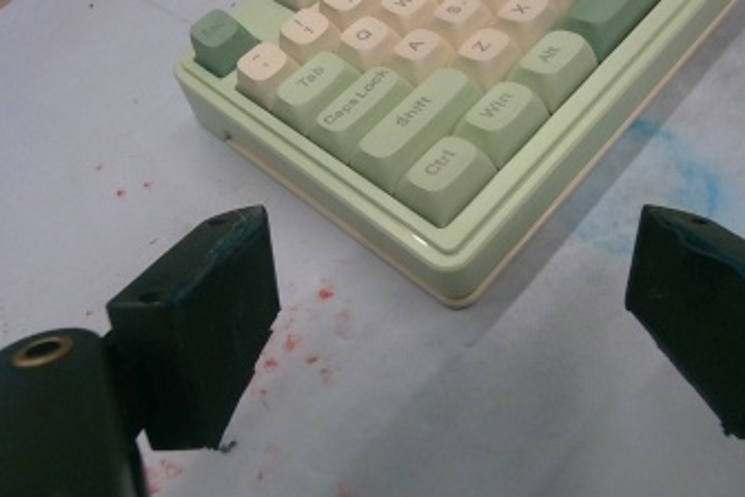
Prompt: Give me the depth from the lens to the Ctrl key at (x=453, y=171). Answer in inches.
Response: The Ctrl key at (x=453, y=171) sits about 4.8 inches away.

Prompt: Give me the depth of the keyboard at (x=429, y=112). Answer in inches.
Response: The keyboard at (x=429, y=112) sits about 5.2 inches away.

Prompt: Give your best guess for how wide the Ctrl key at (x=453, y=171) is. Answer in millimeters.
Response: 22 millimeters or so.

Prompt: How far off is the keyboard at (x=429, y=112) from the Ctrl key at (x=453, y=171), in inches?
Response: Around 0.9 inches, point to point.

